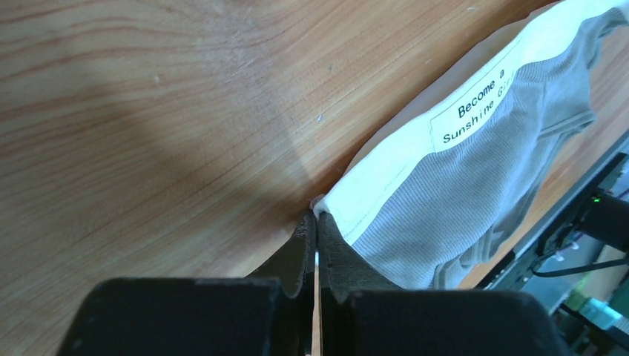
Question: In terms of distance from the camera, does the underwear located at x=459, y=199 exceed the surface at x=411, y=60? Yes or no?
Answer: Yes.

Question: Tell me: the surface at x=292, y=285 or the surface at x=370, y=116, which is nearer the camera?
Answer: The surface at x=292, y=285.

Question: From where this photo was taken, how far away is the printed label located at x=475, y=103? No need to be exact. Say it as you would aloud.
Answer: Seven inches.

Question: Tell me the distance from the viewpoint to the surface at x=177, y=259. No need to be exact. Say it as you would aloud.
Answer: Five inches.

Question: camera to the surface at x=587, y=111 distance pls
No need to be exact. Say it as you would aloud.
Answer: Ten inches.

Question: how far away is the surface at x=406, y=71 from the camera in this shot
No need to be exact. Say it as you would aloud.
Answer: Six inches.

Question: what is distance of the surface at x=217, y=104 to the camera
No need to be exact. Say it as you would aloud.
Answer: Four inches.

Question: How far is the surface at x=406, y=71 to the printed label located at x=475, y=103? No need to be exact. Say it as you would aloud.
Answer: Two inches.

